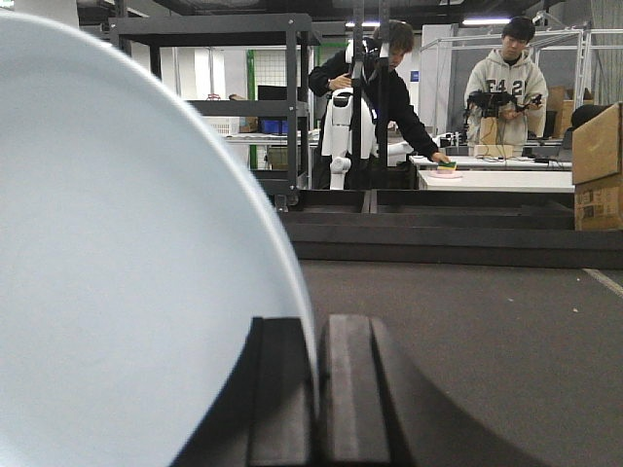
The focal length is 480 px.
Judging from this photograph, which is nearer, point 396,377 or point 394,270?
point 396,377

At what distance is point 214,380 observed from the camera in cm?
13.5

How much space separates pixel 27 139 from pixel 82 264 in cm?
4.1

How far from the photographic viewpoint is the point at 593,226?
1.192 meters

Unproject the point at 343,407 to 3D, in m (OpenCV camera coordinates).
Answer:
(0.005, 0.031, 0.080)

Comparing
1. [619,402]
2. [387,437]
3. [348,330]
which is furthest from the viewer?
[619,402]

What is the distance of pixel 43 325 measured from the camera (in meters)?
0.148

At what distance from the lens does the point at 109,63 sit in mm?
118

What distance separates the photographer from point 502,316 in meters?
0.798

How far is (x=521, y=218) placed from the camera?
1.339 m

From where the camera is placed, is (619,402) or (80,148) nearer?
(80,148)

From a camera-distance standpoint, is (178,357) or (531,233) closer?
(178,357)

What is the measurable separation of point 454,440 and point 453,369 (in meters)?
0.626

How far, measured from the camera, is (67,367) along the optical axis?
0.480 ft

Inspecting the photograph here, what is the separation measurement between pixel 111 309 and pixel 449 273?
930 millimetres

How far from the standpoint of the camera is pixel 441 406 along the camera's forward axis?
77 millimetres

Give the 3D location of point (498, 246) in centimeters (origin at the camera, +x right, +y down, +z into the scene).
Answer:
(40.0, 6.2, 103.6)

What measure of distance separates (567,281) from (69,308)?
100.2 centimetres

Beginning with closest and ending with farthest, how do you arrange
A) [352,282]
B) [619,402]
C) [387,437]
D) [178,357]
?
1. [387,437]
2. [178,357]
3. [619,402]
4. [352,282]

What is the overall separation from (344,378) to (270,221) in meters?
0.040

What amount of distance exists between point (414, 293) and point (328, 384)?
842 millimetres

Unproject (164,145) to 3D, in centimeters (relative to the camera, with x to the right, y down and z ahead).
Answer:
(-4.0, -1.9, 12.9)

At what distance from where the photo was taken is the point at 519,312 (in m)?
0.816
